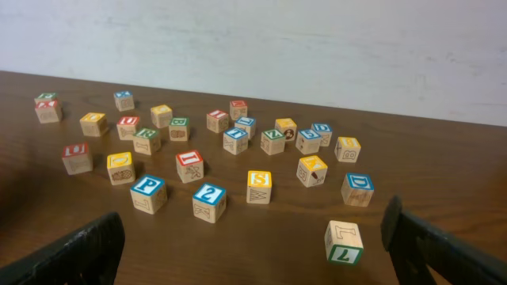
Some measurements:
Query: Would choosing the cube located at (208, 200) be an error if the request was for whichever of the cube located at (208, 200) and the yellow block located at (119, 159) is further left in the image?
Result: yes
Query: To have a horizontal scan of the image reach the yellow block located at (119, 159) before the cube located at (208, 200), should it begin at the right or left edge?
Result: left
